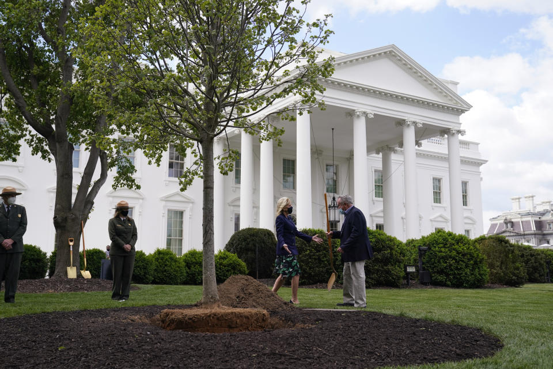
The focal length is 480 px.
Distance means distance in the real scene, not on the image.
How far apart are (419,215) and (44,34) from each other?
26.1 metres

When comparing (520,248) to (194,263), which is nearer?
(194,263)

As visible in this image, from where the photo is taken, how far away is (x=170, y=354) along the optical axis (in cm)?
396

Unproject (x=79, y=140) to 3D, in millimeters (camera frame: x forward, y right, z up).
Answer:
(14109, -5822, 1300)

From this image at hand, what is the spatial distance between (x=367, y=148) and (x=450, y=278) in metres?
14.3

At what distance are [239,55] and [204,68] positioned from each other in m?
0.70

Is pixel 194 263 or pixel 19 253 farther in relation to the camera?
pixel 194 263

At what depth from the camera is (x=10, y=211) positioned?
824 cm

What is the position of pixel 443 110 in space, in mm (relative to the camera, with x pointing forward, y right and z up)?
(24516, 8580, 3795)

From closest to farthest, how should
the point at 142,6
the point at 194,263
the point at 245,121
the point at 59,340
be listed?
1. the point at 59,340
2. the point at 142,6
3. the point at 245,121
4. the point at 194,263

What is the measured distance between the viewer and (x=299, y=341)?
173 inches

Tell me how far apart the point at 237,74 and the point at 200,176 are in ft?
5.79

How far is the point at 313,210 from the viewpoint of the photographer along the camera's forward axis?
28422mm

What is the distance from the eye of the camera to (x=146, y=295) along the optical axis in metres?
9.80

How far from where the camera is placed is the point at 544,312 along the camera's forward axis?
25.9ft

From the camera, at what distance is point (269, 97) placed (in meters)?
6.62

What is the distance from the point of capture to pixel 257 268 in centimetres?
1603

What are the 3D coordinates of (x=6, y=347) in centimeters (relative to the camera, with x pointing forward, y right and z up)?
(428, -242, -146)

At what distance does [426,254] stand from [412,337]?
39.8 ft

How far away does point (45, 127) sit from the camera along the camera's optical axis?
41.5 feet

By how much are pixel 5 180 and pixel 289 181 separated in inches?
571

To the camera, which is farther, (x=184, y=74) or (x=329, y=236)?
(x=329, y=236)

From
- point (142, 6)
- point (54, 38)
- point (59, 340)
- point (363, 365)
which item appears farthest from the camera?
point (54, 38)
